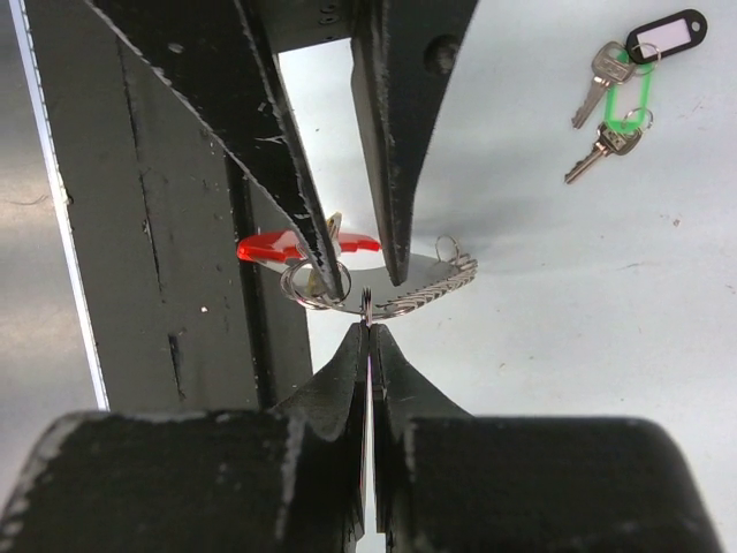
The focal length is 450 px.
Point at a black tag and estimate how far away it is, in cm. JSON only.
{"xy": [679, 31], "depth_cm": 26.1}
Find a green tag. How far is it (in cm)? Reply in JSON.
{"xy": [628, 97], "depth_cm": 27.3}
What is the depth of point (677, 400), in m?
0.314
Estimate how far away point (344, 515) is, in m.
0.066
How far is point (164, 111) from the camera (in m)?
0.291
